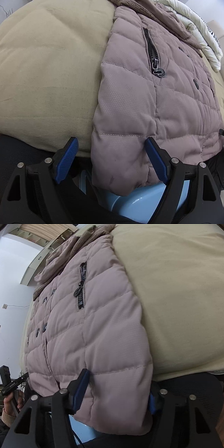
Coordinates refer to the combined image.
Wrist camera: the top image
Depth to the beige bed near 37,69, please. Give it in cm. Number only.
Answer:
10.4
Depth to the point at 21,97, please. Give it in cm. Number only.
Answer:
9.3
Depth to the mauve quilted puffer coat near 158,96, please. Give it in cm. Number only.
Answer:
13.8
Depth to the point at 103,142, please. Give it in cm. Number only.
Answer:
10.5
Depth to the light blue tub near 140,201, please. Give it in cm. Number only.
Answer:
14.3
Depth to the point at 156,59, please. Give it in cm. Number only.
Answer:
15.3
